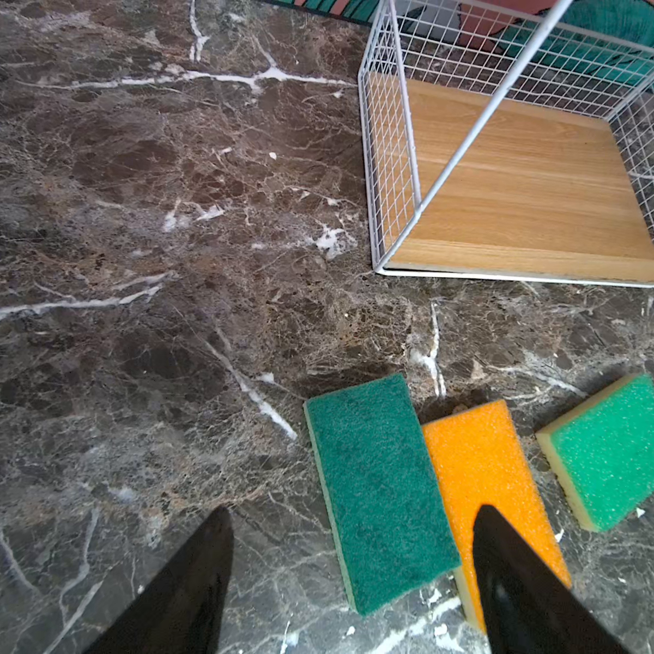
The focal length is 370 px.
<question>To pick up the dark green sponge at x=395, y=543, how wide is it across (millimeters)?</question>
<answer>71 millimeters</answer>
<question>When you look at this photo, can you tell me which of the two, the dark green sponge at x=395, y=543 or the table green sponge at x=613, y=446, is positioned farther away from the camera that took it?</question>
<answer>the table green sponge</answer>
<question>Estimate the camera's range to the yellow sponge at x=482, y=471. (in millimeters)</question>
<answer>246 millimeters</answer>
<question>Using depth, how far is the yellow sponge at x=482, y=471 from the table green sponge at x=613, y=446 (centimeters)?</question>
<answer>11.5 centimeters</answer>
